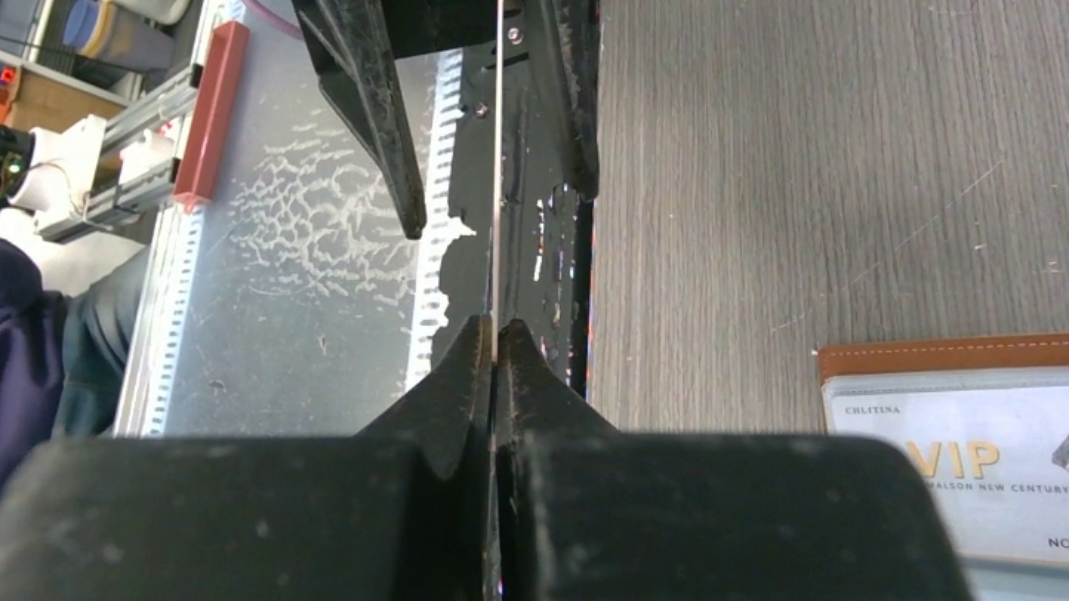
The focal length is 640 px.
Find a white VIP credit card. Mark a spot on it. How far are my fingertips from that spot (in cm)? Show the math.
Where the fingertips would meet: pixel (493, 331), depth ≈ 14.9 cm
White VIP credit card: pixel (1025, 453), depth ≈ 20.8 cm
Ahead = object depth − fingertip depth = 20.8 − 14.9 = 5.9 cm
Right of the fingertips ≈ 17.4 cm
Down from the fingertips ≈ 4.8 cm
Total distance = √(ahead² + right² + down²) = √(5.9² + 17.4² + 4.8²) = 19.0 cm
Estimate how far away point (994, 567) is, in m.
0.209
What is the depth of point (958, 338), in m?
0.235
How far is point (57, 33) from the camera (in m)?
3.089
